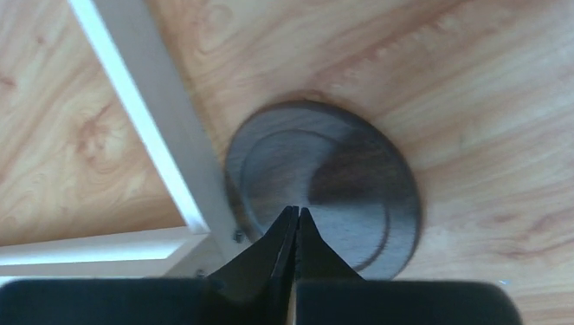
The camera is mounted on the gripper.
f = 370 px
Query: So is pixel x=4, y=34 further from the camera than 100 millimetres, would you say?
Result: yes
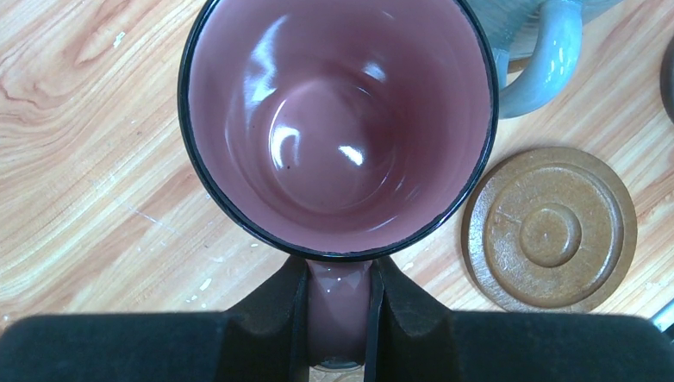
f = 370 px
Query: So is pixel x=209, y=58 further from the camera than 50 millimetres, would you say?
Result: yes
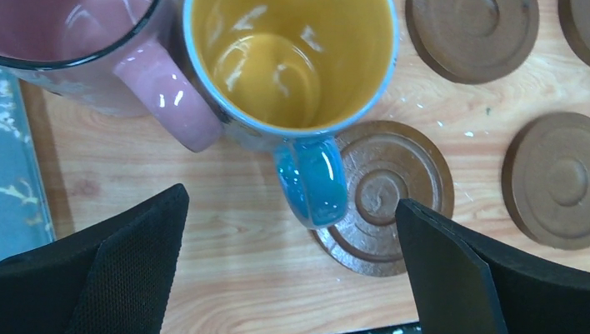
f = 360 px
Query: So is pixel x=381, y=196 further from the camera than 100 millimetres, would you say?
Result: yes
